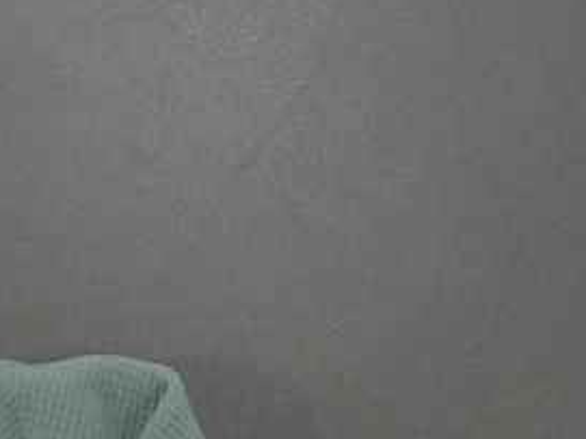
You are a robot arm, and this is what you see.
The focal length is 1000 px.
The distance from the camera to the spot at pixel (x=580, y=418) is 23.2 cm.
The segment joining the spot at pixel (x=537, y=126) and the spot at pixel (x=167, y=290) has a length of 10.1 cm.
The distance between the lens and the spot at pixel (x=327, y=321) is 24.2 cm.
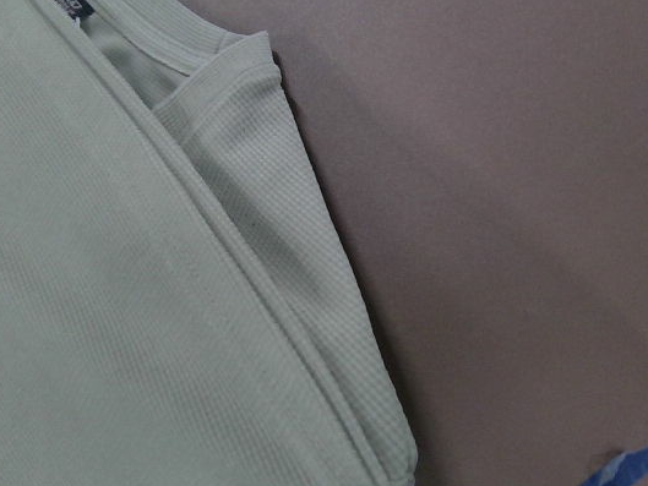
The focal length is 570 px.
The distance from the camera to the spot at pixel (x=365, y=398) is 17.7 cm.
The segment joining the spot at pixel (x=464, y=171) and the spot at pixel (x=495, y=165) has a length of 1.1 cm.
The distance between the lens and the spot at pixel (x=495, y=165) is 21.0 cm.
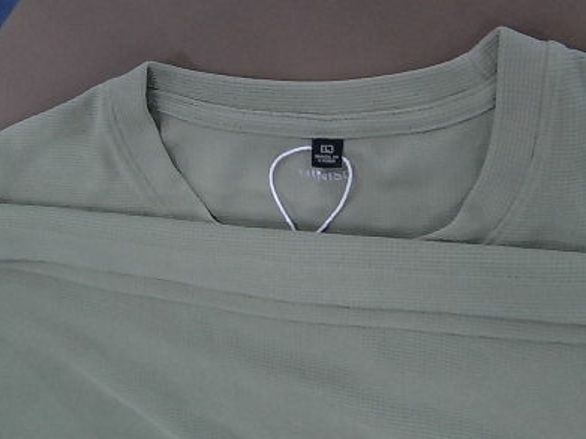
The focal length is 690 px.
The distance from the camera to the spot at pixel (x=369, y=252) is 33.3 cm.
The segment joining the spot at pixel (x=248, y=66) and the spot at pixel (x=0, y=0) has a length of 13.3 cm.
The distance between the lens and the spot at pixel (x=248, y=66) is 31.8 cm.
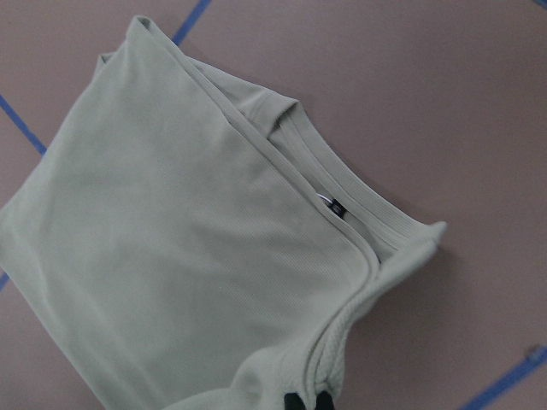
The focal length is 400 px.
The distance from the camera to the spot at pixel (x=505, y=307) is 29.5 cm.
The segment joining the spot at pixel (x=394, y=244) and the spot at pixel (x=505, y=307) has a length of 9.1 cm.
The distance between the lens and the spot at pixel (x=324, y=254) is 33.1 cm.
